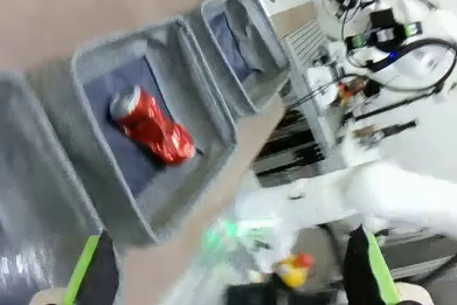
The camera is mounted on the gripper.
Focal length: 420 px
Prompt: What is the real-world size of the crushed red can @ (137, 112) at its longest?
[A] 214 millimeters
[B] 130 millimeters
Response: [B] 130 millimeters

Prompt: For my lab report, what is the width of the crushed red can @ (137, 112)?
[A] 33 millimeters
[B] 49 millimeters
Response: [B] 49 millimeters

